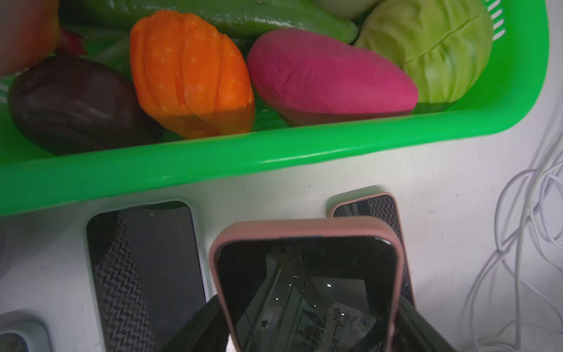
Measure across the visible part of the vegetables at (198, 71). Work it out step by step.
Actual span ≈ 6.2 cm
Edge pixels: (133, 80), (246, 66)
Span in pixels = sqrt((246 - 133)^2 + (80 - 66)^2) = 114 px
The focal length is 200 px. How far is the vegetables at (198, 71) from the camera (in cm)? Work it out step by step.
Distance from the camera = focal length * actual span / span in pixels = 200 * 6.2 / 114 = 10.9 cm
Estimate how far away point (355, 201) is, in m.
0.197
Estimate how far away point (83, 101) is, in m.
0.102
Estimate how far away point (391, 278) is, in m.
0.072
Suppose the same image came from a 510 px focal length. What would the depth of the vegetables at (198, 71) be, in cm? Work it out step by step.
Distance from the camera = focal length * actual span / span in pixels = 510 * 6.2 / 114 = 27.7 cm
